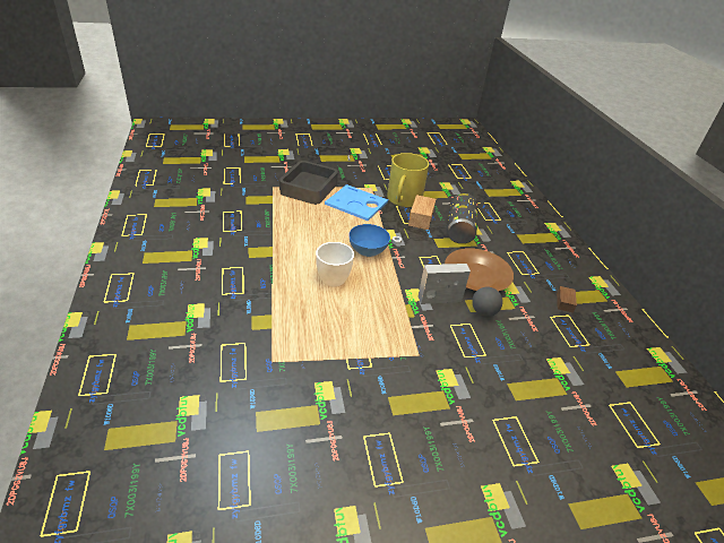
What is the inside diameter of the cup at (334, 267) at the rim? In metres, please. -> 0.07
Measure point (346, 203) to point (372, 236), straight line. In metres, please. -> 0.16
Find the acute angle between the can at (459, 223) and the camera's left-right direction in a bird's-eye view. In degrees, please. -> 79
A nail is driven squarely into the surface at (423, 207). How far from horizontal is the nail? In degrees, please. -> 89
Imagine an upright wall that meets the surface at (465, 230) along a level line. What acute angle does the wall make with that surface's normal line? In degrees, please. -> 90
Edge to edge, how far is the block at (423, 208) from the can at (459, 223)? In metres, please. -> 0.03
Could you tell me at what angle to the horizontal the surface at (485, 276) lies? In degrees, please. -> 0
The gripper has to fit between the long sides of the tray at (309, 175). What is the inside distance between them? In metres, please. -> 0.09
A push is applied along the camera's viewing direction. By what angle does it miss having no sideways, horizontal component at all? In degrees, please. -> 51
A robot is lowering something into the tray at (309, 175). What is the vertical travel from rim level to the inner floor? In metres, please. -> 0.03
